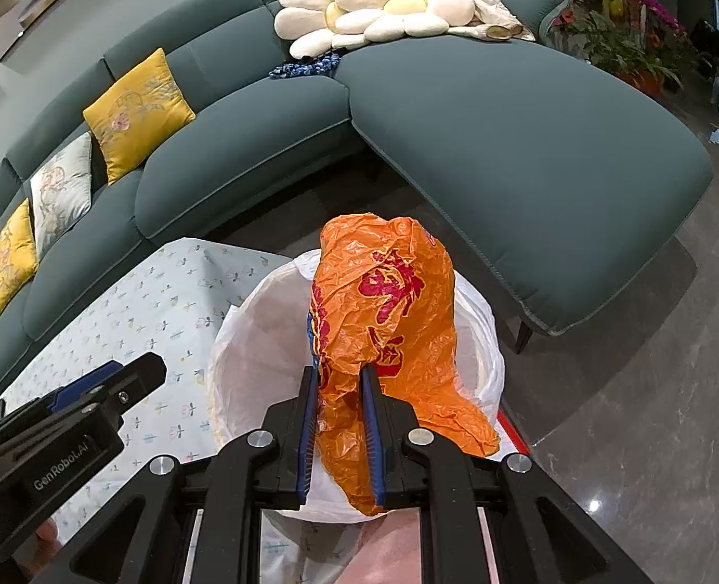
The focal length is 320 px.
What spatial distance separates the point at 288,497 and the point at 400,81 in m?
0.831

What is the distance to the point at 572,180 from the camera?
0.407 m

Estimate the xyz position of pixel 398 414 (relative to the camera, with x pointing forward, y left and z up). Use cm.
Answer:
(8.8, -1.2, -3.5)

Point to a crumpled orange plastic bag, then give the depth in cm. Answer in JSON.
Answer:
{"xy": [390, 301], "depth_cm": 13.1}

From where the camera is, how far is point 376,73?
2.397 ft

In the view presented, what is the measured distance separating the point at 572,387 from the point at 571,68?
0.811 metres

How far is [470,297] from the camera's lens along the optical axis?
0.262 meters

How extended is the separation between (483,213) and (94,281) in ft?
3.492

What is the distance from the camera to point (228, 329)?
30.2 cm

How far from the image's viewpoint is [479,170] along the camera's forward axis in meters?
0.470

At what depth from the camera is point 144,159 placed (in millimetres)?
947

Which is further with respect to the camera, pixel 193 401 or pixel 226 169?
pixel 226 169

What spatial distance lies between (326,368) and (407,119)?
2.029 ft

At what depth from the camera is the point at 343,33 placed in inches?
36.52

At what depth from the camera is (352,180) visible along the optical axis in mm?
1136

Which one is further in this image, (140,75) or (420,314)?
(140,75)

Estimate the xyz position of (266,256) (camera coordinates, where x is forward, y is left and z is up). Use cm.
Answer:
(54.6, 16.2, 6.2)

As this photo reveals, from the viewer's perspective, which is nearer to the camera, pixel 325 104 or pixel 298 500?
pixel 298 500
